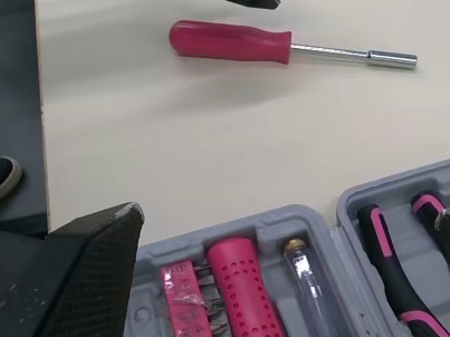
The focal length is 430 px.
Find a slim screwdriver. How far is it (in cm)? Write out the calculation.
Pixel: (193, 38)
Opposite edges: (170, 36), (416, 59)
Apparent size = √((416 - 170)² + (59 - 36)²) = 247 px
Real size ≈ 17.4 cm
Distance from the camera = focal length · real size / apparent size = 430 · 17.4 / 247 = 30.3 cm
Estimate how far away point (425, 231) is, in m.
0.23
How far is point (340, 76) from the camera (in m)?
0.30
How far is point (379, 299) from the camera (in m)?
0.20
